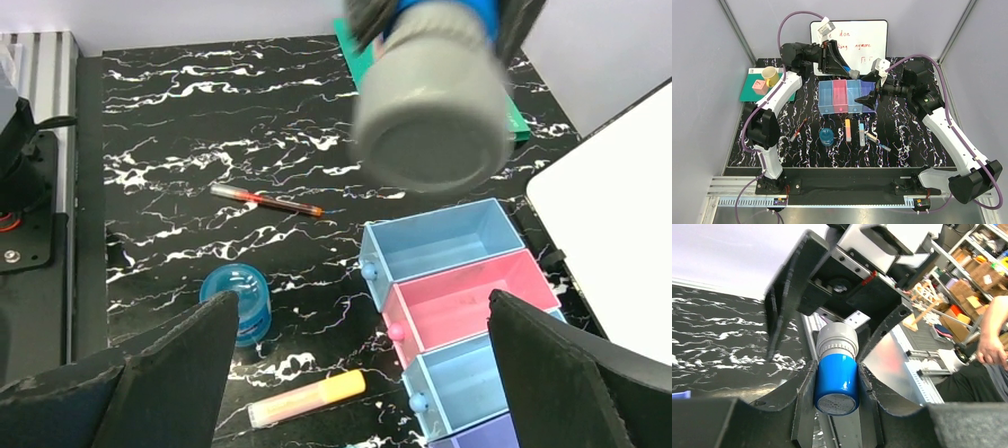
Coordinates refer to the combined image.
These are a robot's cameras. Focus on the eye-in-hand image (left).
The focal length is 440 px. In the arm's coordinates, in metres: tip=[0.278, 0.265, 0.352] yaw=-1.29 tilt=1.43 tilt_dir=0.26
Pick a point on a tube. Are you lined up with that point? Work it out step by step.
Tube: pixel (433, 93)
Spot straight below the gripper: (359, 301)
Error right in the image ~ 0.002 m
Error up in the image ~ 0.002 m
Image right, in the arm's axes = (cos(yaw), sin(yaw)) = (cos(-1.29), sin(-1.29)) = (0.277, -0.961)
Image up, in the arm's axes = (-sin(yaw), cos(yaw)) = (0.961, 0.277)
Move = error right * image right + error up * image up = 0.002 * (0.277, -0.961) + 0.002 * (0.961, 0.277) = (0.002, -0.001) m
Target = tip + move = (0.278, 0.265) + (0.002, -0.001) = (0.280, 0.264) m
Distance to move = sqrt(0.002**2 + (-0.001)**2) = 0.002 m
Lined up (within 0.02 m)? 0.002 < 0.02, so yes
